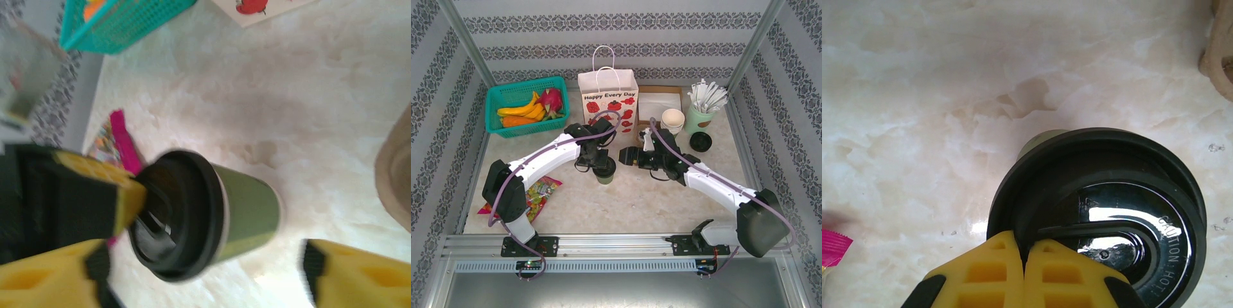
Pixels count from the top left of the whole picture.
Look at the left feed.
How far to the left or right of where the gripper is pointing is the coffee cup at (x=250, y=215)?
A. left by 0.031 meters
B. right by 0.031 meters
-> B.
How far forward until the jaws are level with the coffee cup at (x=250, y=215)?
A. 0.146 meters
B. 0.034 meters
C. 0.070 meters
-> C.
